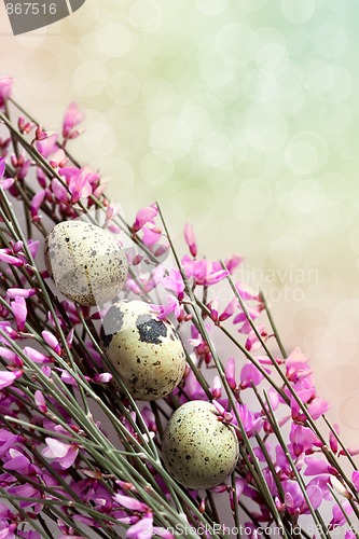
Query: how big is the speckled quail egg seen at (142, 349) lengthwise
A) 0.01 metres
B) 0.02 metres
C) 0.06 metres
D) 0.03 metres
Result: D)
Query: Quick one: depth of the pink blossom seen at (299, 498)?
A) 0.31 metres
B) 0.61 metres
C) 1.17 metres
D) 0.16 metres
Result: A)
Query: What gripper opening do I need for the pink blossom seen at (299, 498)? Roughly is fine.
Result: 0.01 metres
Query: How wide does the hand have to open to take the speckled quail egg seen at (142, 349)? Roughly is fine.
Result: 0.02 metres
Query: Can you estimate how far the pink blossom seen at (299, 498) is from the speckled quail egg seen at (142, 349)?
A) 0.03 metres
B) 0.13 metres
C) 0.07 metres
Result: C)
